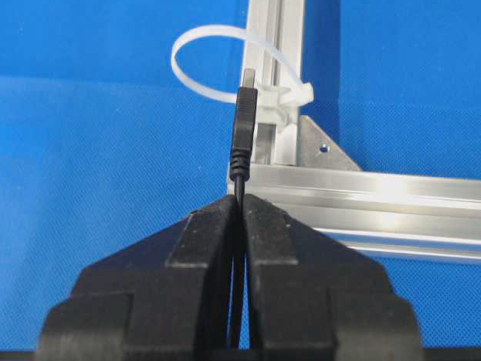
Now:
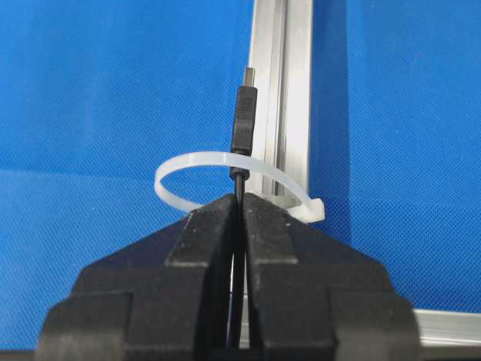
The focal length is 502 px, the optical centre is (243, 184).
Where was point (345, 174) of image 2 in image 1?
[335, 81]
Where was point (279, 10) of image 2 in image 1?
out of view
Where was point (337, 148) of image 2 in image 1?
[329, 60]
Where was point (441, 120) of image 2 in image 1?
[424, 36]
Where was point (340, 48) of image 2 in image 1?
out of view
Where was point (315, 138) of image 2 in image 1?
[309, 52]
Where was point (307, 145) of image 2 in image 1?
[299, 46]
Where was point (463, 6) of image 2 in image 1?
out of view
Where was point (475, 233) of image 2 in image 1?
[452, 130]
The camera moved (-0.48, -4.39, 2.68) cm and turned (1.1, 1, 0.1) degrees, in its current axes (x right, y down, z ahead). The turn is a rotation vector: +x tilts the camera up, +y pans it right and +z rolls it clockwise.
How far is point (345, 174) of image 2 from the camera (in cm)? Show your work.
In image 1: (335, 81)
Lens distortion: small
Corrected for the turn = (335, 81) rotated by (-1.1, -1, -0.1) degrees = (325, 91)
Disparity in y = 91 - 174 = -83 px
Pixels from centre = 91 - 184 = -93 px
Depth = (focal length * move down - pixels from centre * move ahead) / disparity = (502 * (-4.39) - (-93) * 2.68) / (-83) = (-2203.78 - (-249.24)) / (-83) = -1954.54 / (-83) = 23.5 cm
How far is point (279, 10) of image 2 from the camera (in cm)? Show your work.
In image 1: out of view, so can't triangulate
Depth by eye ~ 24.9 cm
